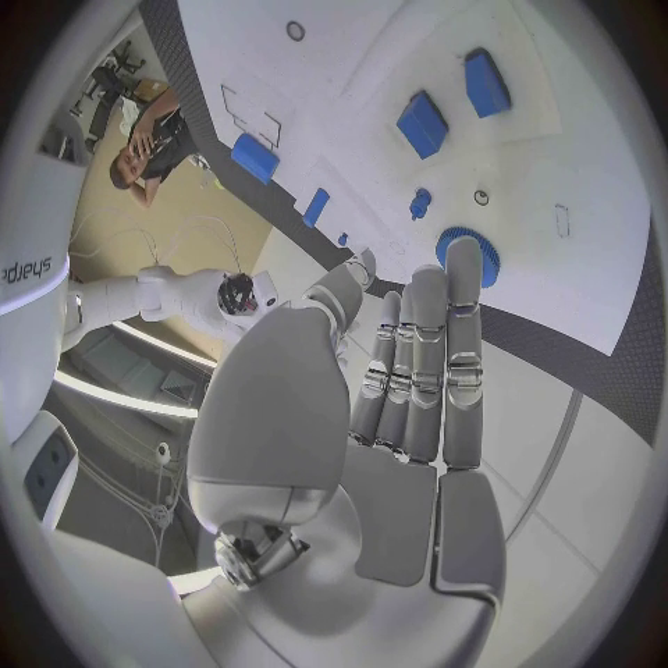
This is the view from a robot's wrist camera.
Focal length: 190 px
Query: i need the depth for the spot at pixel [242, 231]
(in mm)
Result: 1389 millimetres
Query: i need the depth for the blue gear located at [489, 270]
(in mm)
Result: 121 millimetres
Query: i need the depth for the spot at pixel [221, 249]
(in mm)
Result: 1434 millimetres
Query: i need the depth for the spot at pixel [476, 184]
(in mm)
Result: 83 millimetres
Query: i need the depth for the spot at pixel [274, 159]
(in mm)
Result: 194 millimetres
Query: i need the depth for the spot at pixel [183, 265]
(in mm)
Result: 1300 millimetres
